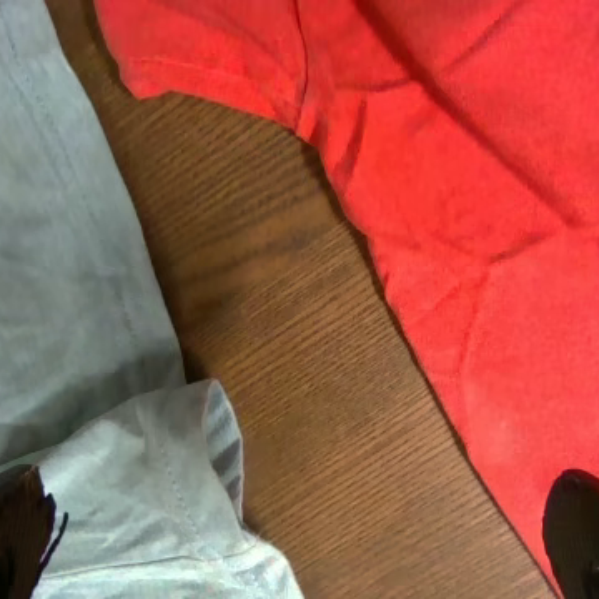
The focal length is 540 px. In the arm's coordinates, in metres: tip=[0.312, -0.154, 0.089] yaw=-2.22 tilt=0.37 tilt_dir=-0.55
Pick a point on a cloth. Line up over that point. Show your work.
Cloth: at (576, 147)
Where the gripper would land: (308, 380)
Gap right in the picture ~ 0.086 m
Gap up in the picture ~ 0.079 m
Picture right, in the arm's axes = (cos(yaw), sin(yaw)) = (cos(-2.22), sin(-2.22)) = (-0.605, -0.797)
Picture up, in the arm's axes = (-sin(yaw), cos(yaw)) = (0.797, -0.605)
Move = gap right * picture right + gap up * picture up = 0.086 * (-0.605, -0.797) + 0.079 * (0.797, -0.605) = (0.011, -0.116) m
Target = tip + move = (0.312, -0.154) + (0.011, -0.116) = (0.323, -0.270) m
Distance to move = sqrt(0.011**2 + (-0.116)**2) = 0.117 m
Lined up to begin with (within 0.02 m)? 0.117 >= 0.02, so no
